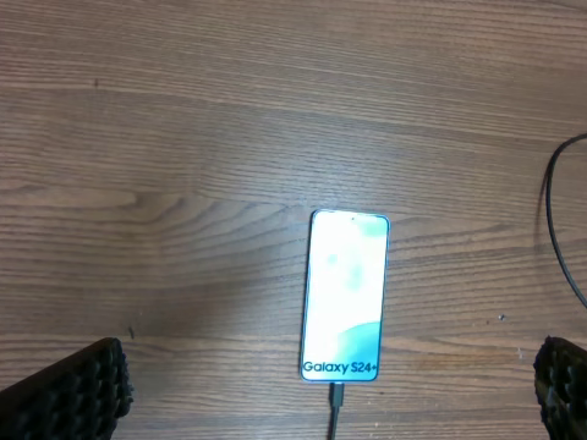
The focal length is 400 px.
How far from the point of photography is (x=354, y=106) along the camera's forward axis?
1.274 ft

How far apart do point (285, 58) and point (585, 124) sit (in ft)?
1.138

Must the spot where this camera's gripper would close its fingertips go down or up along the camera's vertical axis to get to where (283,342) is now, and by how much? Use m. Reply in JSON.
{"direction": "down", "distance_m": 0.079}

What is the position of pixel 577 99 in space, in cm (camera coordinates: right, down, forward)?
(32.5, -13.8, 43.0)

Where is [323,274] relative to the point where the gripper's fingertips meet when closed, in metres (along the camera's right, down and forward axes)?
(0.023, 0.016, 0.272)

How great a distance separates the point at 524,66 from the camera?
421mm

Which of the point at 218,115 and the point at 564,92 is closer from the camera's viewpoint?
the point at 218,115

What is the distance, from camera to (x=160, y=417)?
349mm

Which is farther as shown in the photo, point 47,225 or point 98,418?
point 47,225

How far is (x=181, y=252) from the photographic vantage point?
0.358 m

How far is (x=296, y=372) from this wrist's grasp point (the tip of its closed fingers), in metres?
0.293

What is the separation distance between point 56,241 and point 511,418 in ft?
1.545

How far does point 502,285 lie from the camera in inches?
15.91

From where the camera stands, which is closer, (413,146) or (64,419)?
(64,419)

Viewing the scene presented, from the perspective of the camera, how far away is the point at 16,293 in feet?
1.107

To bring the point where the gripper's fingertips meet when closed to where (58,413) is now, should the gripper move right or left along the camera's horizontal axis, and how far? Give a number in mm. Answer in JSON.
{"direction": "left", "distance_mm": 45}

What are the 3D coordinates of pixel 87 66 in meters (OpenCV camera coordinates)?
(-0.178, -0.133, 0.353)

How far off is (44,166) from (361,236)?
0.281 metres

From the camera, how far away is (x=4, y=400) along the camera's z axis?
2.56 inches

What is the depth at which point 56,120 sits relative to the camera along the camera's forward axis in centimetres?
34.8

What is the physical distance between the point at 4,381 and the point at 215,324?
0.171 meters

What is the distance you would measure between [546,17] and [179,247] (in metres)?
0.467

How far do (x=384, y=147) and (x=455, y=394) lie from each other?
0.260 metres

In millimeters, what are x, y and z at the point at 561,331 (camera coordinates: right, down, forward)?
(294, 123, 413)

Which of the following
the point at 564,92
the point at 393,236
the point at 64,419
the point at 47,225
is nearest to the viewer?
the point at 64,419

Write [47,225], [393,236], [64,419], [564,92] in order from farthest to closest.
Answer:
[564,92] > [393,236] > [47,225] > [64,419]

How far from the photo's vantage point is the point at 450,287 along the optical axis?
395 mm
